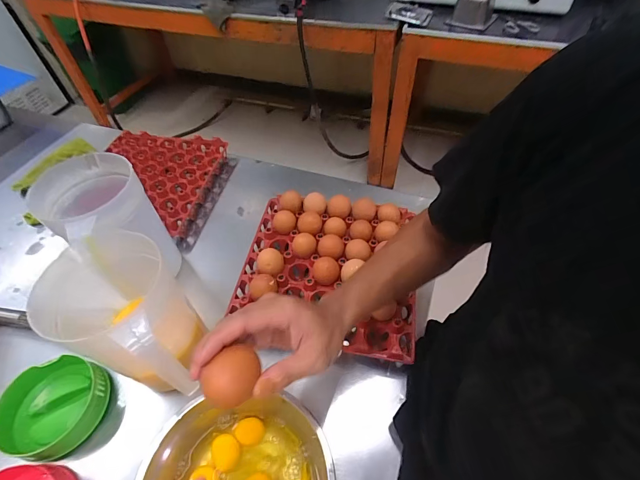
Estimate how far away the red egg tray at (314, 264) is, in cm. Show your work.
Endpoints: (229, 301), (416, 300)
Real size ≈ 31.3 cm
Size in pixels = √((416 − 229)² + (301 − 300)²) = 187 px
Focal length ≈ 340 px
Distance = focal length × real size / size in pixels = 340 × 31.3 / 187 = 56.9 cm
